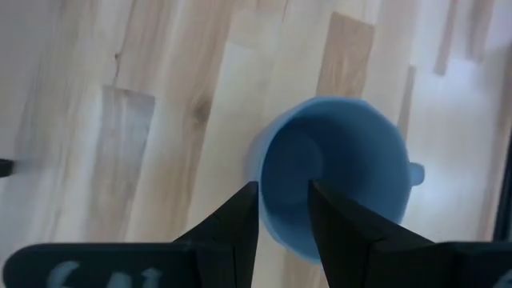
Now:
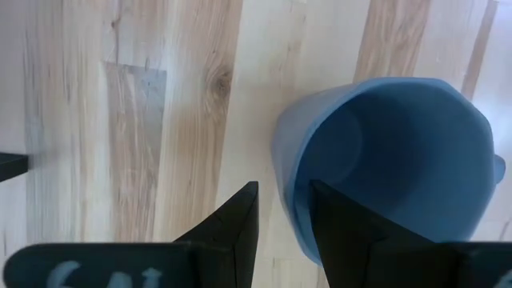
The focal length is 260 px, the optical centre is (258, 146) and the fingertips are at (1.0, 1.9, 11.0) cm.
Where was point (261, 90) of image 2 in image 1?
[234, 117]
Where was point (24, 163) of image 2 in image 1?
[8, 167]
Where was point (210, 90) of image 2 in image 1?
[192, 115]
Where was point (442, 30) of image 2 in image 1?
[378, 83]
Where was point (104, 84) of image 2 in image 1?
[100, 103]
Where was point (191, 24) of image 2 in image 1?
[180, 62]
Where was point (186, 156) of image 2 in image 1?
[164, 171]
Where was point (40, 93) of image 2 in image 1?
[39, 106]
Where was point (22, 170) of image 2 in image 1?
[4, 174]
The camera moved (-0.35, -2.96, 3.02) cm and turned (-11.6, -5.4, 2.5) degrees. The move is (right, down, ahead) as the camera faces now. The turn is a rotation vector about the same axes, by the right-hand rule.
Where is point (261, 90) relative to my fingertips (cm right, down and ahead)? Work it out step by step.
Same point in image 1: (234, 117)
Lens distortion: small
Corrected for the turn = (234, 117) rotated by (11.6, 5.4, -2.5) degrees = (256, 63)
Shift in y = 63 - 90 = -27 px
Pixels from centre = 63 - 146 = -83 px
Depth = (focal length * move down - pixels from centre * move ahead) / shift = (260 * (-2.96) - (-83) * 3.02) / (-27) = (-769.6 - (-250.66)) / (-27) = -518.94 / (-27) = 19.2 cm
Right of the camera = (x - centre x) * depth / focal length = (261 - 258) * 19.2 / 260 = 0.2 cm
Down from the camera = (y - centre y) * depth / focal length = (90 - 146) * 19.2 / 260 = -4.1 cm
From the fingertips = (right, down, depth) - fingertips = (0.2, -4.1, 19.2) - (1.0, 1.9, 11.0) = (-0.8, -6.0, 8.2) cm
If I closed now, would that point be between the fingertips? no
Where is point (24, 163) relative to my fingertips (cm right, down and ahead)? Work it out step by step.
Same point in image 1: (8, 167)
Lens distortion: small
Corrected for the turn = (8, 167) rotated by (11.6, 5.4, -2.5) degrees = (51, 124)
Shift in y = 124 - 163 = -39 px
Pixels from centre = 124 - 146 = -22 px
Depth = (focal length * move down - pixels from centre * move ahead) / shift = (260 * (-2.96) - (-22) * 3.02) / (-39) = (-769.6 - (-66.44)) / (-39) = -703.16 / (-39) = 18.0 cm
Right of the camera ~ -16.4 cm
Down from the camera ~ 1.2 cm
From the fingertips = (right, down, depth) - fingertips = (-16.4, 1.2, 18.0) - (1.0, 1.9, 11.0) = (-17.4, -0.7, 7.0) cm
If I closed now, would that point be between the fingertips? no
